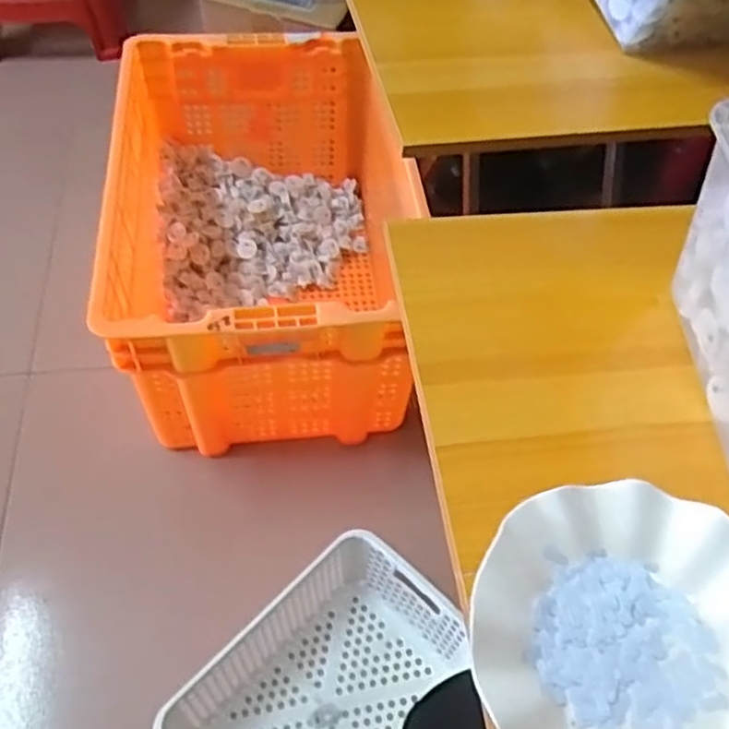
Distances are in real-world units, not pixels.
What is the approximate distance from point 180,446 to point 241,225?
0.40m

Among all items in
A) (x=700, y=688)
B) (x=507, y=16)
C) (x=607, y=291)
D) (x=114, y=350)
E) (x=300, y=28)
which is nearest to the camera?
(x=700, y=688)

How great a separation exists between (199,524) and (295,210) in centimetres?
55.1

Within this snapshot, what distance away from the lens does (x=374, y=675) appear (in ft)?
2.80

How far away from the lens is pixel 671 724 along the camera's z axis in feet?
1.19

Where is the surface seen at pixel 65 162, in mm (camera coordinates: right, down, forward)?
(-592, -400, 1406)

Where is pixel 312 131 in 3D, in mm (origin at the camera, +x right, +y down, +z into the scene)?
(-89, -400, 1215)

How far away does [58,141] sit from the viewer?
1459 mm

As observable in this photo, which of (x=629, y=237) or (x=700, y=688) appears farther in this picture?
(x=629, y=237)

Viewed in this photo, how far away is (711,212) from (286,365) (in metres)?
0.54

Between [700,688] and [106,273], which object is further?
[106,273]

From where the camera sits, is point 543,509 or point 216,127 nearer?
point 543,509

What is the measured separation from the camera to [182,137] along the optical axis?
3.893 feet

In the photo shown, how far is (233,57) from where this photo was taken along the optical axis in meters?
1.08

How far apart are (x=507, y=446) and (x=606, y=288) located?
0.17 metres

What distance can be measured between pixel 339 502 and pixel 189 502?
214 mm

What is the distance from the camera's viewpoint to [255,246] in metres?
1.18

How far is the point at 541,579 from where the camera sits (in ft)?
1.30

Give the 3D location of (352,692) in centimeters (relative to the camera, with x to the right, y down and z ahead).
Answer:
(-1.5, 38.8, 83.7)

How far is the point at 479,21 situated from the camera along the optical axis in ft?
2.94

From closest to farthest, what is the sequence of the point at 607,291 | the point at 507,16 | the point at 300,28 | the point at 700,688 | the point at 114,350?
the point at 700,688, the point at 607,291, the point at 114,350, the point at 507,16, the point at 300,28

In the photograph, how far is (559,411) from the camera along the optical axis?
494mm

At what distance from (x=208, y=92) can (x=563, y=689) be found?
1.02 m
